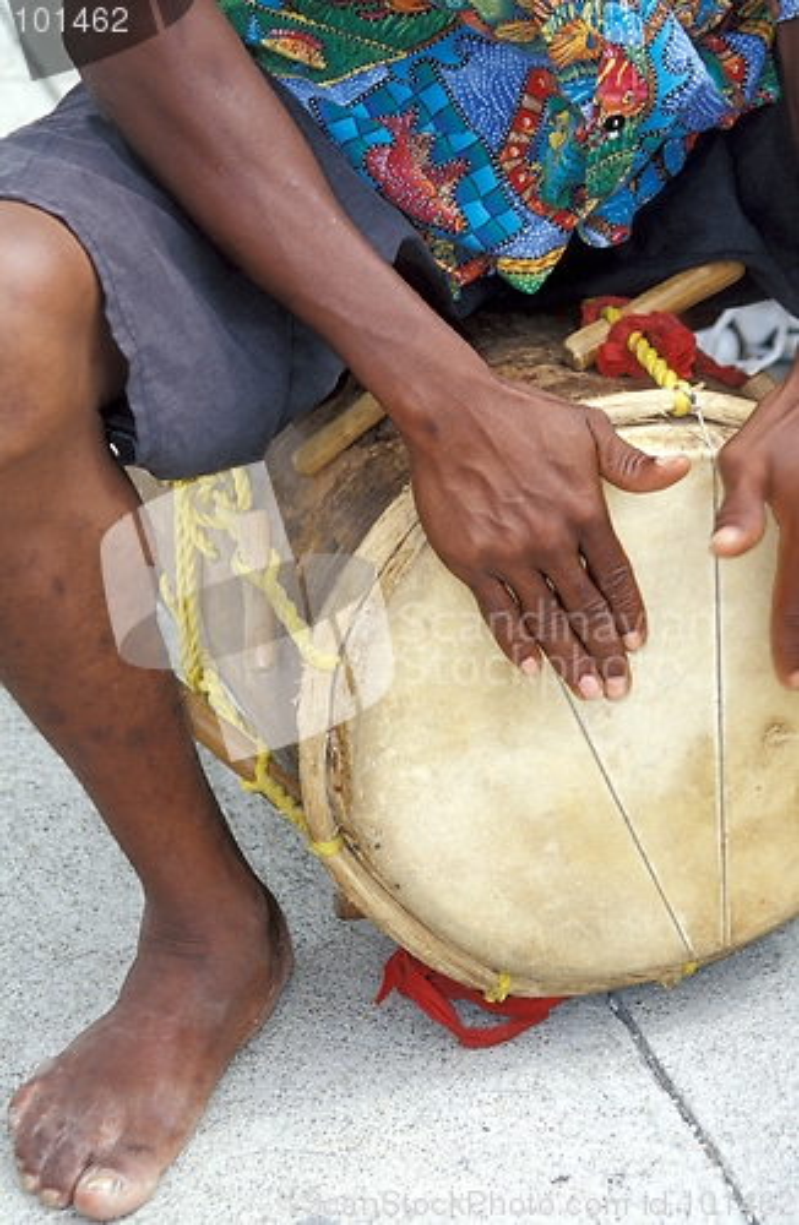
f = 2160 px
I want to know how far the wooden peg near (655, 302) is from the camera. (in centimetres)
138cm
Find the distance between the surface at (131, 256) and the camera. (in centimetres)
121cm
Give me the range from the camera to the drum rim near (319, 748). (in centimetres)
129cm
Less than 90cm from the camera: is that where the surface at (131, 1044) is? Write 1 for yes and 0 for no.
0
Estimate the camera's range to the surface at (545, 893). (in centimetres)
134cm
How far away does the surface at (439, 221) sit from the point where this was shot in centimetres?
133cm
I'd like to know the distance between the surface at (545, 893) and the drum rim near (319, 748). (in centimetres)
18cm
